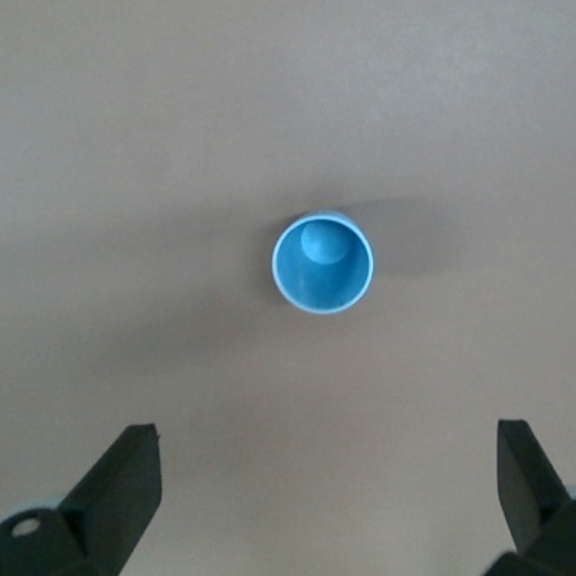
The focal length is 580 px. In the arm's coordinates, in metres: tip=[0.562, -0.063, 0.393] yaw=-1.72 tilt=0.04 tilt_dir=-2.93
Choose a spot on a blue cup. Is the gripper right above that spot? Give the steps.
Blue cup: at (322, 264)
Spot straight below the gripper: (345, 226)
Gap right in the image ≈ -0.023 m
Gap up in the image ≈ -0.037 m
Image right, in the arm's axes = (cos(yaw), sin(yaw)) = (cos(-1.72), sin(-1.72)) = (-0.149, -0.989)
Image up, in the arm's axes = (-sin(yaw), cos(yaw)) = (0.989, -0.149)
Move = gap right * image right + gap up * image up = -0.023 * (-0.149, -0.989) + (-0.037) * (0.989, -0.149) = (-0.033, 0.028) m
Target = tip + move = (0.562, -0.063) + (-0.033, 0.028) = (0.529, -0.035) m
Length of the move = sqrt((-0.033)^2 + 0.028^2) = 0.043 m
Lined up (within 0.02 m)? 0.043 >= 0.02, so no
